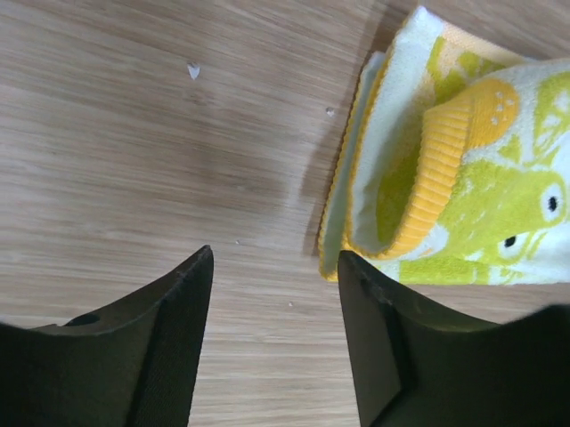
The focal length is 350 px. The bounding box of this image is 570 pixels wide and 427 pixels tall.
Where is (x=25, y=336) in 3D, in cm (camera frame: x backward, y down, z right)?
(-4.0, 1.4, -3.0)

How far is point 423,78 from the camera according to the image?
0.166 m

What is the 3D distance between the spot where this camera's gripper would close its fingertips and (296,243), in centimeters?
4.3

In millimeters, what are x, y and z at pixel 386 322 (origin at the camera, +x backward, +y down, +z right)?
(-84, 26, 24)

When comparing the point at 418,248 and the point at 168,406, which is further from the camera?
the point at 418,248

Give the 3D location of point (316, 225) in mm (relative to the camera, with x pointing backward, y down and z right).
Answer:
(-191, 5, 17)

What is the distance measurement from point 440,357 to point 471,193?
0.398 ft

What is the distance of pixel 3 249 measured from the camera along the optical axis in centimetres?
14.9

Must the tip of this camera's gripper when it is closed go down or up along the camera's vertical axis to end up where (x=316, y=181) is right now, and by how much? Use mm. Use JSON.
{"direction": "up", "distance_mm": 36}

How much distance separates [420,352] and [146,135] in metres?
0.134

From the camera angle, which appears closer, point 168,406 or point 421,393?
point 421,393

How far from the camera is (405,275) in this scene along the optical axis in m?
0.205

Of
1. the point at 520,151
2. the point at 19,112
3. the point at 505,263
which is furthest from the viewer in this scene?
the point at 505,263

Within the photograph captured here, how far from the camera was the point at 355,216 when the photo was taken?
0.586ft

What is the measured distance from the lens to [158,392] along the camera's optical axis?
8.2cm

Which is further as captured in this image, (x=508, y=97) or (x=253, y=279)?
(x=253, y=279)

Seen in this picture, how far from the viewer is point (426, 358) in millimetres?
62

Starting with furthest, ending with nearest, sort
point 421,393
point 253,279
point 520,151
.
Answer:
point 253,279
point 520,151
point 421,393

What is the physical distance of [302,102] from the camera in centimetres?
16.4

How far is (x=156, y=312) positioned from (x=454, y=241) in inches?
6.08

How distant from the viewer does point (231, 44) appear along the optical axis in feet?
0.480

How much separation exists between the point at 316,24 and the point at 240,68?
0.039 metres

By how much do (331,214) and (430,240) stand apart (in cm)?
5.0

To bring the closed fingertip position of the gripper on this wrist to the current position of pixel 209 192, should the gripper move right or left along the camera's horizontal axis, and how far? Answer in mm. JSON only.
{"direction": "left", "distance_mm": 33}

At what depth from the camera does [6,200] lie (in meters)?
0.143

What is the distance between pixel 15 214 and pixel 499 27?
0.811 ft

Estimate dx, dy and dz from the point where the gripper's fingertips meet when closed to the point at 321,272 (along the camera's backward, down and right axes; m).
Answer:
(-0.047, 0.014, 0.024)
